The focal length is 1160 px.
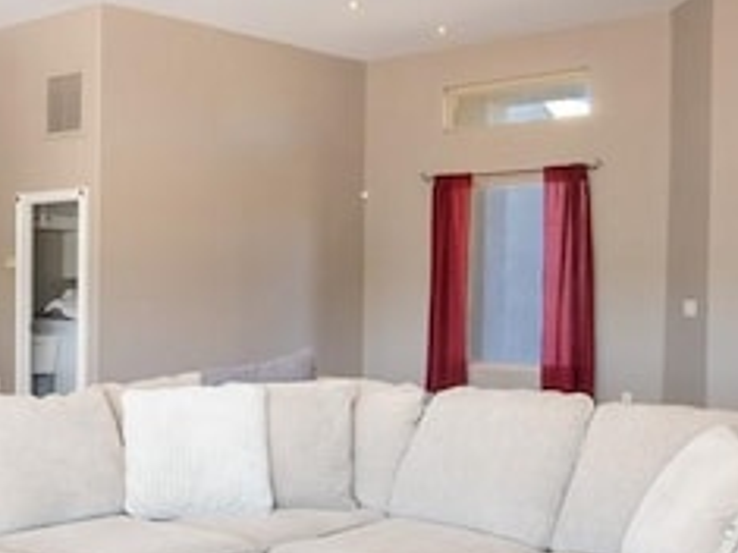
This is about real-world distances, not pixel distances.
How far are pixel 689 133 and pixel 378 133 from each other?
2727mm

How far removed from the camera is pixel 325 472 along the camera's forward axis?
419 cm

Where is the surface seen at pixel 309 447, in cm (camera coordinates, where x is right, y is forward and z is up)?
(-22, 419, -62)

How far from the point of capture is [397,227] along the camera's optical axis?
10.00 m

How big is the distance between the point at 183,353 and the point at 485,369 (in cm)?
257

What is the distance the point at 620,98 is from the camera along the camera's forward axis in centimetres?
887

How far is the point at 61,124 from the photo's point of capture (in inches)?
318

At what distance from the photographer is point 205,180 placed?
8615 mm

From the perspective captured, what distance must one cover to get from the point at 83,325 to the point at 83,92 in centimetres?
163

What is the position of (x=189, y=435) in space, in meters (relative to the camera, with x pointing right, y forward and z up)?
(-0.62, 3.95, -0.55)

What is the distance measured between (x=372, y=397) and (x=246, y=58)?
5.13 metres

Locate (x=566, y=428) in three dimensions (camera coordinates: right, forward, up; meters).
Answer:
(0.61, 3.88, -0.49)

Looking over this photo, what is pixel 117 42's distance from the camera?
790 centimetres

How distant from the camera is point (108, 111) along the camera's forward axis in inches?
308

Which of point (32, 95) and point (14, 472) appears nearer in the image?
point (14, 472)

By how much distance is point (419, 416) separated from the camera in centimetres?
428

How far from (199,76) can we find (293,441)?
4.94 meters

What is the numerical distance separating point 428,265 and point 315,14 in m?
2.45

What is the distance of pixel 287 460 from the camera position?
4149 millimetres
